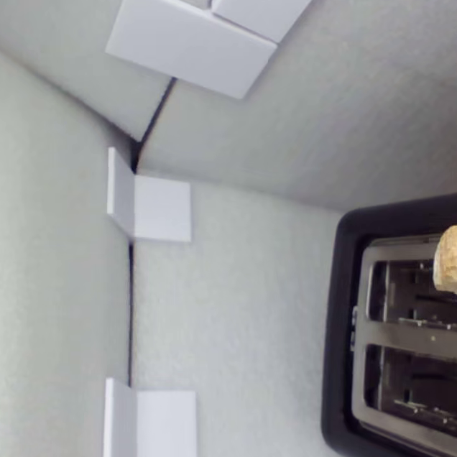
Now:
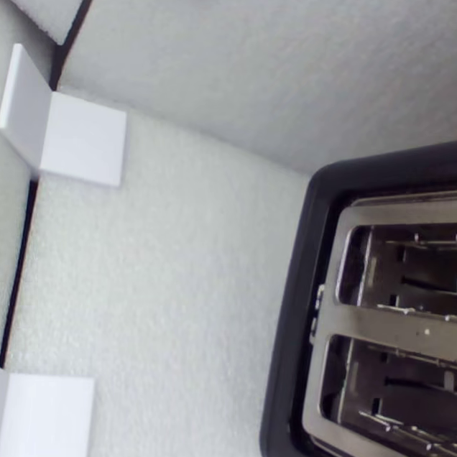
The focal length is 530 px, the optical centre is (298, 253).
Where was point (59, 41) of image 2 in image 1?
[138, 139]
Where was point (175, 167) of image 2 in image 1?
[230, 220]
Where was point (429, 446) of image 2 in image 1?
[445, 420]
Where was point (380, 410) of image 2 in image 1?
[411, 398]
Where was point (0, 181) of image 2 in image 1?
[113, 253]
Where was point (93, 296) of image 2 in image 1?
[184, 329]
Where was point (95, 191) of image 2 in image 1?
[175, 248]
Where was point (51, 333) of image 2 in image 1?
[159, 360]
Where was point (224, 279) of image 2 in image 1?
[277, 305]
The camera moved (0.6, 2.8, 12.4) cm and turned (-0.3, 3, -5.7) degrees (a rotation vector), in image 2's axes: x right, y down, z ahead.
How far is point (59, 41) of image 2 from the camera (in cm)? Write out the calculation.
In image 1: (138, 139)
Lens distortion: small
With the camera's turn undone = (138, 139) rotated by (0.3, -3, 5.7) degrees = (120, 117)
Parallax in y = 117 - 41 = 76 px
Pixels from centre = 117 - 253 = -136 px
Depth = (focal length * move down - pixels from centre * move ahead) / parallax = (530 * 2.8 - (-136) * 12.4) / 76 = (1484 - (-1686.4)) / 76 = 3170.4 / 76 = 41.7 cm
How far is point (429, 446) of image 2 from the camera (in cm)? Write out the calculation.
In image 1: (445, 420)
Lens distortion: small
With the camera's turn undone = (445, 420) rotated by (0.3, -3, 5.7) degrees = (399, 427)
Parallax in x = 399 - 429 = -30 px
Pixels from centre = 399 - 298 = 101 px
Depth = (focal length * move right - pixels from centre * move ahead) / parallax = (530 * 0.6 - 101 * 12.4) / (-30) = (318 - 1252.4) / (-30) = -934.4 / (-30) = 31.1 cm
